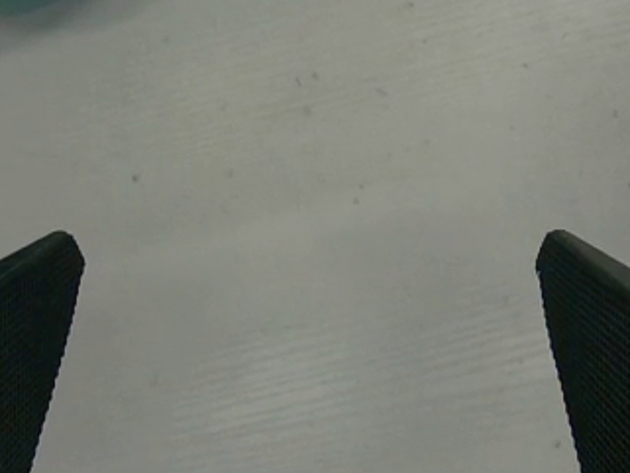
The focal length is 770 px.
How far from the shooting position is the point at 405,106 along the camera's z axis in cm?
33.5

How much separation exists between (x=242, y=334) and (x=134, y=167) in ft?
0.30

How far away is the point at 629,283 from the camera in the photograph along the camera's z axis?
0.367 feet

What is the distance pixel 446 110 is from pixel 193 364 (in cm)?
16.3

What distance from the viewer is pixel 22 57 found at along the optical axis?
35.5 centimetres

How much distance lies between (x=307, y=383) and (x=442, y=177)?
11.1cm

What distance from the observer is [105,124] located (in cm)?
35.3

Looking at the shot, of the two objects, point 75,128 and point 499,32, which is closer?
point 499,32

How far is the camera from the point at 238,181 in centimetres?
34.8

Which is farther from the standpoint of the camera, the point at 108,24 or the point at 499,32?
the point at 108,24

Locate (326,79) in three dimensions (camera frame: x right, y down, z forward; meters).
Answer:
(0.005, -0.070, 0.338)

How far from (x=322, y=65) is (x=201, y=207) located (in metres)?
0.09

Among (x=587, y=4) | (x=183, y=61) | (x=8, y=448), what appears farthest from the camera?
(x=183, y=61)

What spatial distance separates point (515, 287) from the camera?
1.108 ft

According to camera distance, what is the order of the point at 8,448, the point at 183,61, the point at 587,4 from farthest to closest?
the point at 183,61 > the point at 587,4 > the point at 8,448

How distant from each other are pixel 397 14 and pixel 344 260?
0.367ft

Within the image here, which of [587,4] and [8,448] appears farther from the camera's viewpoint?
[587,4]

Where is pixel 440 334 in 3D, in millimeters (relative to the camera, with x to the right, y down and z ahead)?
(56, 43, 344)

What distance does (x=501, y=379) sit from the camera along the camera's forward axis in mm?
343

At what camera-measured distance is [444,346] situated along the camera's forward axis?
0.34 metres

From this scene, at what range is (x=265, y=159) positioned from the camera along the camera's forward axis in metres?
0.35

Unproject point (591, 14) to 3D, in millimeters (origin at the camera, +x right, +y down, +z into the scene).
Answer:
(120, -96, 321)

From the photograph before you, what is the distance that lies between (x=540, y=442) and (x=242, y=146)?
0.19 meters
